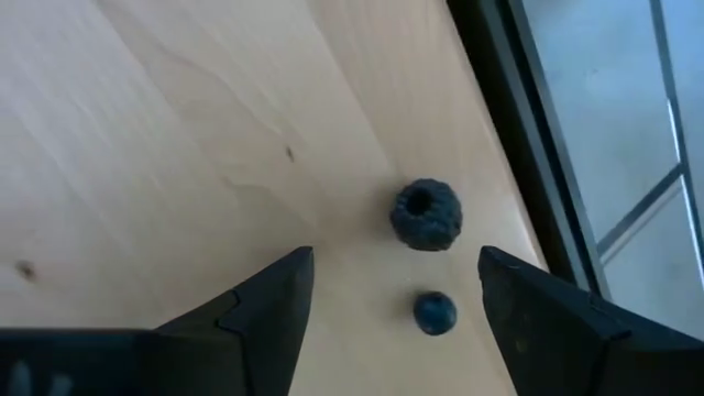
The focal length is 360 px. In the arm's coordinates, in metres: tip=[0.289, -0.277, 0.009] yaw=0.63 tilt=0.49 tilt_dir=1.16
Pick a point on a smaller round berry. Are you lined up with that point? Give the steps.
Smaller round berry: pixel (435, 314)
Where the gripper would land: (372, 256)
Gap right in the image: about 0.022 m
Gap up in the image: about -0.022 m
Image right, in the arm's axes = (cos(yaw), sin(yaw)) = (cos(0.63), sin(0.63)) = (0.808, 0.589)
Image up, in the arm's axes = (-sin(yaw), cos(yaw)) = (-0.589, 0.808)
Move = gap right * image right + gap up * image up = 0.022 * (0.808, 0.589) + (-0.022) * (-0.589, 0.808) = (0.031, -0.005) m
Goal = tip + move = (0.289, -0.277) + (0.031, -0.005) = (0.320, -0.282) m
Distance to move = sqrt(0.031^2 + (-0.005)^2) = 0.031 m
Lined up (within 0.02 m)? 0.031 >= 0.02, so no
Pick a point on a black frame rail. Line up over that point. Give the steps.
Black frame rail: pixel (517, 143)
Where the gripper would land: (372, 256)
Gap right in the image: about 0.064 m
Gap up in the image: about 0.039 m
Image right, in the arm's axes = (cos(yaw), sin(yaw)) = (cos(0.63), sin(0.63)) = (0.808, 0.589)
Image up, in the arm's axes = (-sin(yaw), cos(yaw)) = (-0.589, 0.808)
Move = gap right * image right + gap up * image up = 0.064 * (0.808, 0.589) + 0.039 * (-0.589, 0.808) = (0.029, 0.069) m
Goal = tip + move = (0.289, -0.277) + (0.029, 0.069) = (0.318, -0.208) m
Distance to move = sqrt(0.029^2 + 0.069^2) = 0.075 m
Lined up to begin with (within 0.02 m)? 0.075 >= 0.02, so no
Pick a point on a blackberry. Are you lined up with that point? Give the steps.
Blackberry: pixel (426, 215)
Where the gripper would land: (372, 256)
Gap right in the image: about 0.012 m
Gap up in the image: about 0.015 m
Image right, in the arm's axes = (cos(yaw), sin(yaw)) = (cos(0.63), sin(0.63)) = (0.808, 0.589)
Image up, in the arm's axes = (-sin(yaw), cos(yaw)) = (-0.589, 0.808)
Move = gap right * image right + gap up * image up = 0.012 * (0.808, 0.589) + 0.015 * (-0.589, 0.808) = (0.001, 0.019) m
Goal = tip + move = (0.289, -0.277) + (0.001, 0.019) = (0.290, -0.258) m
Distance to move = sqrt(0.001^2 + 0.019^2) = 0.019 m
Lined up (within 0.02 m)? 0.019 < 0.02, so yes
